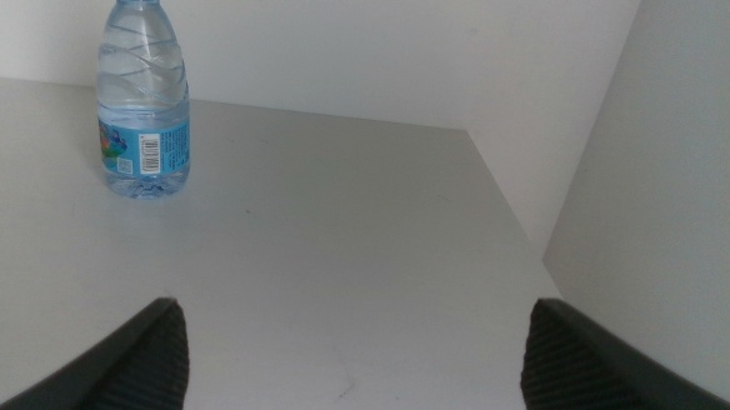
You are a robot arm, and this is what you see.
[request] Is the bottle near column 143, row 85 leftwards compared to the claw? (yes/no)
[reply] Yes
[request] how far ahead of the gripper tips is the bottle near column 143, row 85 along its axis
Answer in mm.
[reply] 302
